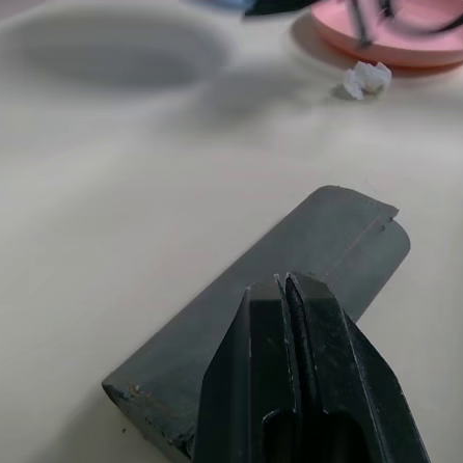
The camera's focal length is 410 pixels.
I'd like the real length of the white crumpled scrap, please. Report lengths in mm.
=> About 41 millimetres.
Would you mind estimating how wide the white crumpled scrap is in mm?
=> About 24 millimetres.
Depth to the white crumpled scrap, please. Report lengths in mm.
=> About 344 millimetres.
